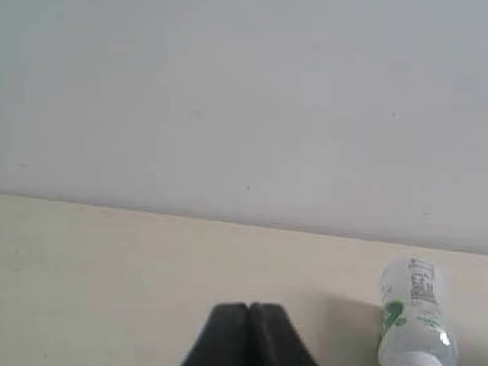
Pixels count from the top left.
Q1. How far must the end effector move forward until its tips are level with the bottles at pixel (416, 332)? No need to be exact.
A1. 12 in

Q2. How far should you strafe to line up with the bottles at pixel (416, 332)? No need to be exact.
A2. 5 in to the right

